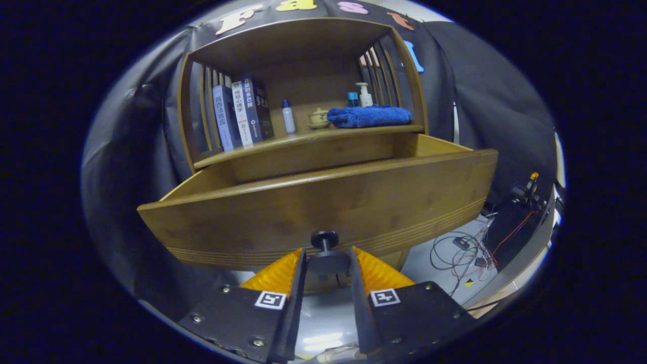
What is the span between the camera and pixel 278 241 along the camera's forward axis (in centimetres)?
15.4

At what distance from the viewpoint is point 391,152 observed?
452 mm

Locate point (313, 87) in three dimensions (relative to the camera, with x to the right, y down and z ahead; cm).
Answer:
(-5.6, -45.3, 52.8)

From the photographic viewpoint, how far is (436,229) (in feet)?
0.577

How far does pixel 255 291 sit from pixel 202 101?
499mm

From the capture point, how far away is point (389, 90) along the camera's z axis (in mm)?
389

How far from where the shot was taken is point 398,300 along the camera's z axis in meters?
0.055

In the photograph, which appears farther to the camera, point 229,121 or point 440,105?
point 440,105

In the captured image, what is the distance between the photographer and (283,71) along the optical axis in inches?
18.69

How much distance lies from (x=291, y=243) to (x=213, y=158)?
0.942ft

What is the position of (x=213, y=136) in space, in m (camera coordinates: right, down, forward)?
(-0.328, -0.171, 0.371)

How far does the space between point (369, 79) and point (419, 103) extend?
0.344 metres

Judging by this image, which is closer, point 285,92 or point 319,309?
point 319,309

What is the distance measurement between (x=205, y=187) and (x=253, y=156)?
17.8cm

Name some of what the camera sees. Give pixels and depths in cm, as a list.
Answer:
- drawer (323, 202): 13.9 cm

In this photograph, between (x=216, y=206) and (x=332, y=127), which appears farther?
(x=332, y=127)

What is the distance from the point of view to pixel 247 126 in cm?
42.5

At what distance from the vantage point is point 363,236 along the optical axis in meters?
0.162
